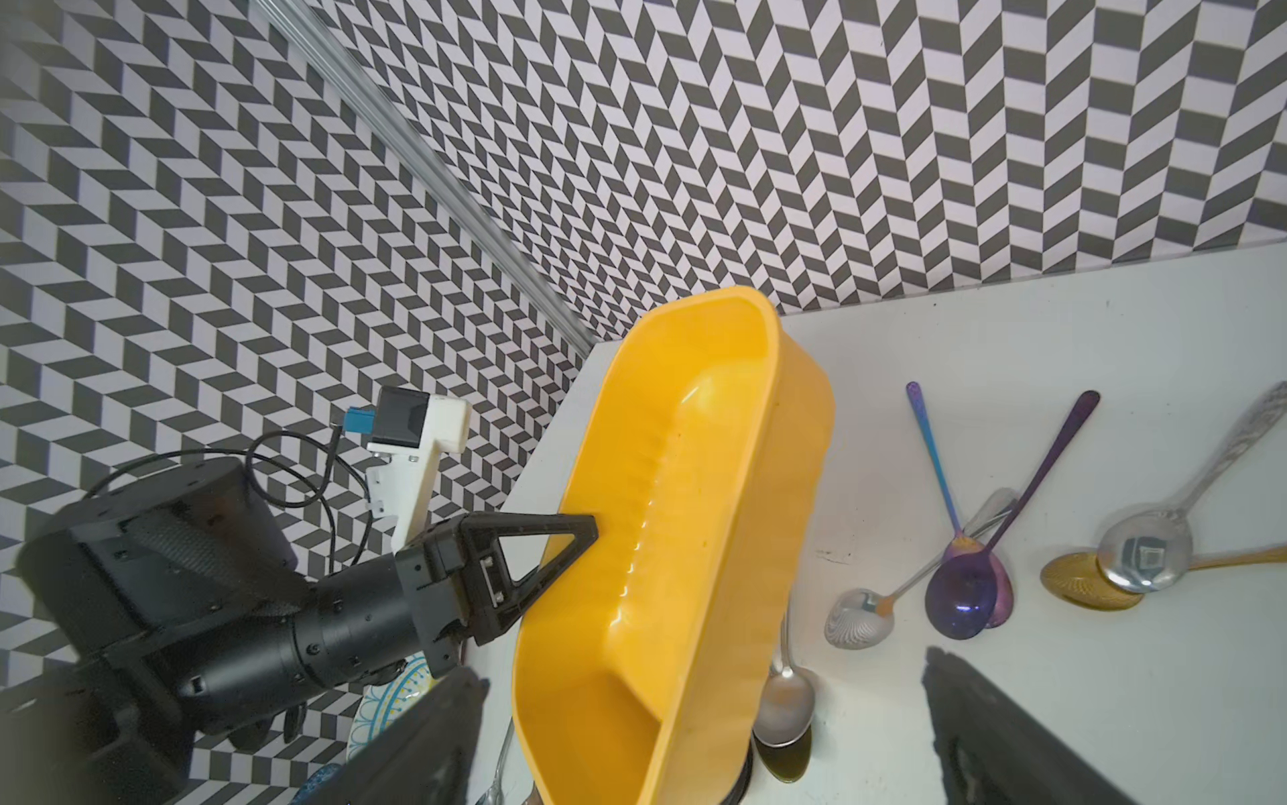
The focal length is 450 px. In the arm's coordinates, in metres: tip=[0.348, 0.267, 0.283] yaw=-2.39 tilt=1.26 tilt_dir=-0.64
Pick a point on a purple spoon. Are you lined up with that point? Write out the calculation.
Purple spoon: pixel (965, 592)
Where the gripper would land, going straight down: below the picture
Gap right in the picture ≈ 0.076 m
Gap up in the picture ≈ 0.103 m
Picture right, in the arm's axes = (cos(yaw), sin(yaw)) = (cos(-2.39), sin(-2.39)) = (-0.731, -0.683)
Picture up, in the arm's axes = (-sin(yaw), cos(yaw)) = (0.683, -0.731)
Move = gap right × picture right + gap up × picture up = 0.076 × (-0.731, -0.683) + 0.103 × (0.683, -0.731) = (0.015, -0.127) m
New position = tip + move = (0.348, 0.267) + (0.015, -0.127) = (0.363, 0.140) m
Length of the move = √(0.015² + (-0.127)²) = 0.128 m
Lined up (within 0.02 m)? 0.128 ≥ 0.02, so no
